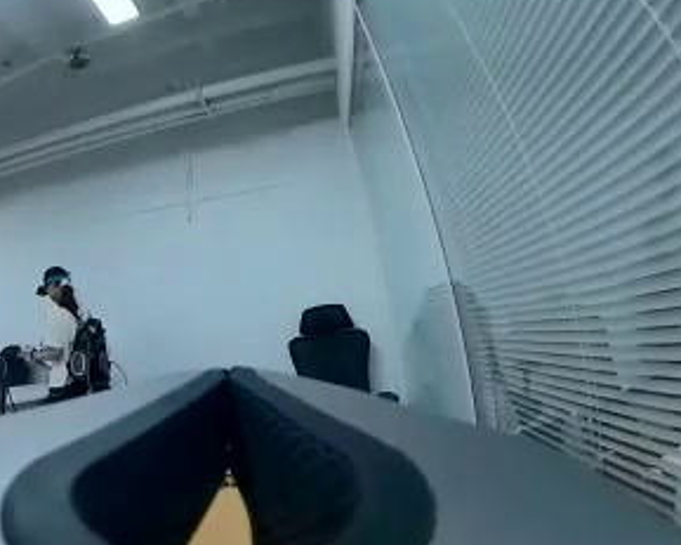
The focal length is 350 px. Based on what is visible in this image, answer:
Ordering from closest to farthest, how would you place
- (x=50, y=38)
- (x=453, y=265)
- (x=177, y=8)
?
1. (x=453, y=265)
2. (x=177, y=8)
3. (x=50, y=38)

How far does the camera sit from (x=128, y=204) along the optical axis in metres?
2.716

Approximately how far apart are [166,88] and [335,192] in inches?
71.05

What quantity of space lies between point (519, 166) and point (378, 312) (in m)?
1.950

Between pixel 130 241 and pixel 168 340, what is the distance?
0.918 m

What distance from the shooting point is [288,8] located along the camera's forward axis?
231.4cm

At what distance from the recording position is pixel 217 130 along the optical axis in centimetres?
285.2

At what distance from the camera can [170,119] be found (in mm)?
2358

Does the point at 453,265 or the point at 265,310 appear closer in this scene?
the point at 453,265

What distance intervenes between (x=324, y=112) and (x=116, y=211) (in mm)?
2059

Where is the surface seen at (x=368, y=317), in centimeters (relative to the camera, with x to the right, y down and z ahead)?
(20.0, 31.3, 259.8)

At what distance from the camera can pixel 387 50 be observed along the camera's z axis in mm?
1251

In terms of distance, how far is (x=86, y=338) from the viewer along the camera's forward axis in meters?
2.001

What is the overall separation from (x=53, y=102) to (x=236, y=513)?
399.7 centimetres

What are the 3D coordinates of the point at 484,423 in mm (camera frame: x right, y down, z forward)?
(458, 471, 1134)

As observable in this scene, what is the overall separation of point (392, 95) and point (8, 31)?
11.526 ft

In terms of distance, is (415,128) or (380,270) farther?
(380,270)

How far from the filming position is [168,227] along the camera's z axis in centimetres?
269.6

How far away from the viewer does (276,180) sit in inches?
109.13

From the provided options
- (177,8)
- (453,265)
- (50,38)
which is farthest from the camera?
(50,38)

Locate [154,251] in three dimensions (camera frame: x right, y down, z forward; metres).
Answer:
(-1.508, -0.137, 2.661)

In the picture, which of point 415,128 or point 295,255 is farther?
point 295,255

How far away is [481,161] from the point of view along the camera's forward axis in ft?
2.840
